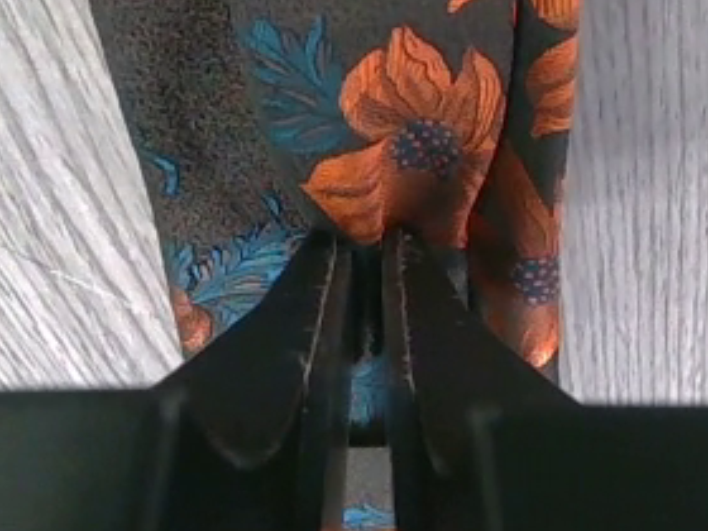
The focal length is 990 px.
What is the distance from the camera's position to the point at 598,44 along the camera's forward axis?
4.96 inches

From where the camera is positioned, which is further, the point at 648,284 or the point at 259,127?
the point at 648,284

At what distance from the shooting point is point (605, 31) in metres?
0.125

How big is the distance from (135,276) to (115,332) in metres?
0.015

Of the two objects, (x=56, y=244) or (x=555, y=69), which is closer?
(x=555, y=69)

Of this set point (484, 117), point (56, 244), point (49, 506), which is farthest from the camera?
point (56, 244)

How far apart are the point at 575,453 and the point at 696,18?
102 millimetres

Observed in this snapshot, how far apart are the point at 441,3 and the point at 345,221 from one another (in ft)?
0.109

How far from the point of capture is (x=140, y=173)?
142mm

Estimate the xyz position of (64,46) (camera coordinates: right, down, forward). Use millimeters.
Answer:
(-37, -28, 126)

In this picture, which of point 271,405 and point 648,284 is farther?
point 648,284

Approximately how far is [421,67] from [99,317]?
0.266 feet

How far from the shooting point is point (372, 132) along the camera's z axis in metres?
0.117

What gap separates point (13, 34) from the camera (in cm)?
12.4

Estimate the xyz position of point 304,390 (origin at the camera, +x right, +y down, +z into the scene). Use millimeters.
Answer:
(-4, 11, 88)

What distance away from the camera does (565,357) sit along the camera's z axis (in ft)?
0.586

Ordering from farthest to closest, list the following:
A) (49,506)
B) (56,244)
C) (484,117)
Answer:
1. (56,244)
2. (484,117)
3. (49,506)

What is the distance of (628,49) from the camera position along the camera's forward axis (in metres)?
0.127

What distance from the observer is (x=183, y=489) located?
44 millimetres

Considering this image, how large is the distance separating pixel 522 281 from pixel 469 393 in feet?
0.186

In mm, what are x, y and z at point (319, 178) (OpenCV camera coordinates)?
(-4, -11, 123)

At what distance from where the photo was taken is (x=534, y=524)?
36mm

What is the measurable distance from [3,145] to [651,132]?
0.091 metres
